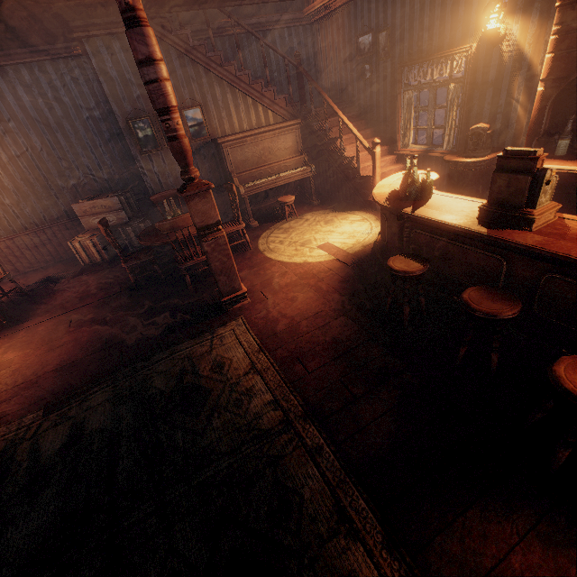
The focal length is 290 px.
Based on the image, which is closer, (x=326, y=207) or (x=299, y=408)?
(x=299, y=408)

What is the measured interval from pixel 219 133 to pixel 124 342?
4.96 m

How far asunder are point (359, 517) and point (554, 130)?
545cm

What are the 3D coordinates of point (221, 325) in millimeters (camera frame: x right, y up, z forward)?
(-871, -485, 3742)

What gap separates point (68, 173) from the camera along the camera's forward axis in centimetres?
655

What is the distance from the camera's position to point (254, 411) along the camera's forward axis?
258 centimetres

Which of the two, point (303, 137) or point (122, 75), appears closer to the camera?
point (122, 75)

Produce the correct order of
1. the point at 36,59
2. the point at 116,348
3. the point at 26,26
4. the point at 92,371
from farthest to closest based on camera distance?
the point at 36,59, the point at 26,26, the point at 116,348, the point at 92,371

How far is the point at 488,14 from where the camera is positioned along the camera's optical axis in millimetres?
4043

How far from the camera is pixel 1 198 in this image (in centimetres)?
621

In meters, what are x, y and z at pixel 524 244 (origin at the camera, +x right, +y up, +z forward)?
(1.89, 0.35, 2.31)

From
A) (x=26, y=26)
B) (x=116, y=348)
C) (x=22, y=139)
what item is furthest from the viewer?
(x=22, y=139)

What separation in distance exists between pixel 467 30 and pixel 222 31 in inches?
205

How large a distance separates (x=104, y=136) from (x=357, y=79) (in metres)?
6.04

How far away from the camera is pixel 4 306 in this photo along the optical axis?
5312mm

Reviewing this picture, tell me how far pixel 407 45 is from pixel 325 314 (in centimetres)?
562

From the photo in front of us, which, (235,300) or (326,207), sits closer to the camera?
(235,300)

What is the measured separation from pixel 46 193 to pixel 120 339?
4.98 metres

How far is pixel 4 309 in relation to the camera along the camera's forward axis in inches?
212

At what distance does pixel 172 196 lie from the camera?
576 cm

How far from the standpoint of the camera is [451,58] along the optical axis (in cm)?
488

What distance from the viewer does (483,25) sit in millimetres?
4367

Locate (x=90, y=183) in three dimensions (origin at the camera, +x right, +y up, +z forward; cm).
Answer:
(-466, 248, 680)
